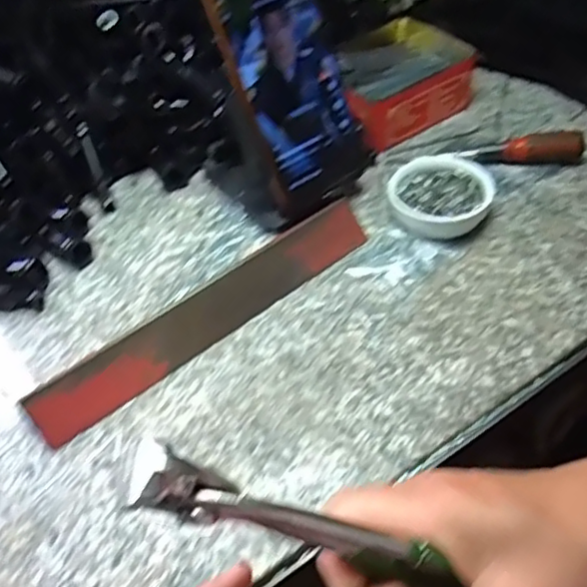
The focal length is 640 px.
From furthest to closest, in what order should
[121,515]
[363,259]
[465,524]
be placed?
[363,259], [121,515], [465,524]

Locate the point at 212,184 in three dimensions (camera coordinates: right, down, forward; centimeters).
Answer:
(-6.8, -9.1, 53.8)

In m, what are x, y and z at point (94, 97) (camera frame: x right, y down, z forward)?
(-0.167, -0.164, 0.542)

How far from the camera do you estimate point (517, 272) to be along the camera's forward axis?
1.462ft

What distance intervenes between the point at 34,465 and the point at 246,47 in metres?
0.296

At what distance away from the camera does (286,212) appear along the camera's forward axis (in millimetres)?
479

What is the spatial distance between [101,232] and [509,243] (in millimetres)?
314

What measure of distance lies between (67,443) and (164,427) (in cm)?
5.9

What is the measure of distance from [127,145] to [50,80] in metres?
0.077

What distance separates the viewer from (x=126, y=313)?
446 millimetres

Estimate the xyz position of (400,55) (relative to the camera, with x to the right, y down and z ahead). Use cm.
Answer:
(10.1, -22.3, 60.8)

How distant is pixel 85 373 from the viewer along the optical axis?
38.8 centimetres

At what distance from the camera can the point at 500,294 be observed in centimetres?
42.9

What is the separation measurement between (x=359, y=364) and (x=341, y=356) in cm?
1.3

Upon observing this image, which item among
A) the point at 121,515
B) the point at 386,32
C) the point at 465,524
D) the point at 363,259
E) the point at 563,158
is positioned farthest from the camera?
the point at 386,32

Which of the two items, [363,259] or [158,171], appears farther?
[158,171]

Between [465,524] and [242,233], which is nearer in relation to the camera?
[465,524]

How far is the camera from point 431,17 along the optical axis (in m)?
0.730

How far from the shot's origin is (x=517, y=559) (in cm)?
22.3

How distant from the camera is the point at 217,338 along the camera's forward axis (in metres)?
0.422

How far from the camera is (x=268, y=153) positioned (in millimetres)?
454

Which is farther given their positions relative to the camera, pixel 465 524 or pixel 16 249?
pixel 16 249

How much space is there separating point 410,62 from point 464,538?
0.484 metres
